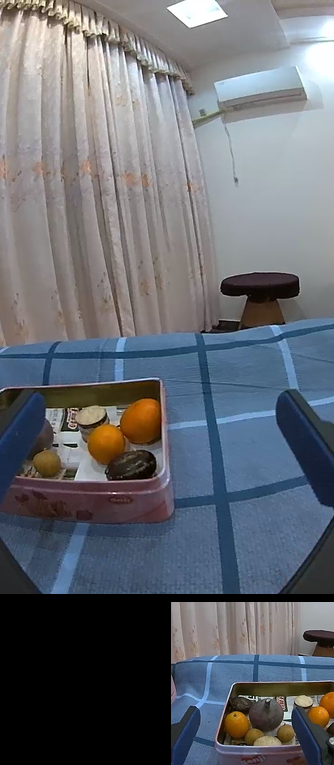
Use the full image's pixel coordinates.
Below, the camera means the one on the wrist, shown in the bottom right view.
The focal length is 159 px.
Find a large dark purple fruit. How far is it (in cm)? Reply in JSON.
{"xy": [266, 717], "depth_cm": 20.7}
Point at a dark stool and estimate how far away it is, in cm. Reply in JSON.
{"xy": [324, 641], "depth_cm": 180.6}
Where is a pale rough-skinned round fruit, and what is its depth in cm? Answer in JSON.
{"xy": [267, 740], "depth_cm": 17.1}
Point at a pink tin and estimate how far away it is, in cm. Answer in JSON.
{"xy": [268, 760], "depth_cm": 15.0}
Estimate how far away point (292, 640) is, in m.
2.34
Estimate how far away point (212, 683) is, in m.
0.34
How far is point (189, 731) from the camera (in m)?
0.09
